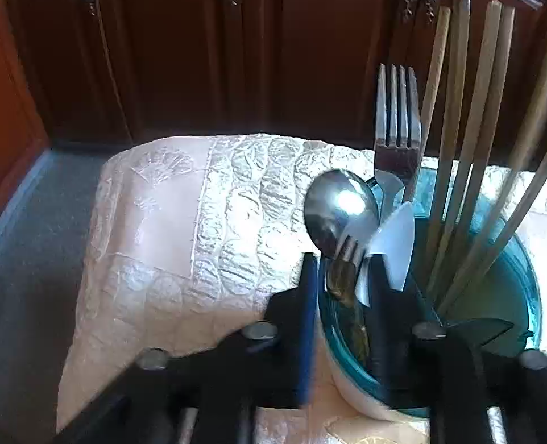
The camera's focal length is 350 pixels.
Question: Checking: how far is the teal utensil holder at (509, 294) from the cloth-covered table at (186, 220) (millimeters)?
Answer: ~238 millimeters

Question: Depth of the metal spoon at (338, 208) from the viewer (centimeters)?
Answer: Close to 15.0 centimeters.

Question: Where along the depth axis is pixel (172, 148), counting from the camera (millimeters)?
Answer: Around 316 millimeters.

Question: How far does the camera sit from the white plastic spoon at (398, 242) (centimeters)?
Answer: Depth: 15.3 centimeters.

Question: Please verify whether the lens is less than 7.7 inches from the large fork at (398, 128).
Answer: Yes

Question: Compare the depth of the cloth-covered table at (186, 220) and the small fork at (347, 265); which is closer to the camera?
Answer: The small fork is the nearer one.

